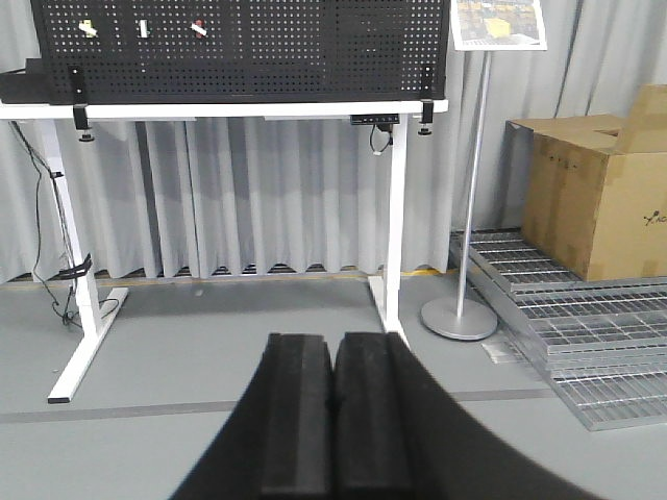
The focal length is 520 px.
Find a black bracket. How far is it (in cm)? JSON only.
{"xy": [79, 94], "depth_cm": 127.0}
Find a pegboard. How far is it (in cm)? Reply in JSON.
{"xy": [265, 51], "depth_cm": 128.3}
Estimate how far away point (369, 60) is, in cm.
131.8
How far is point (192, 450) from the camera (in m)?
1.345
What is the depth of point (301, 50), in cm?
129.2
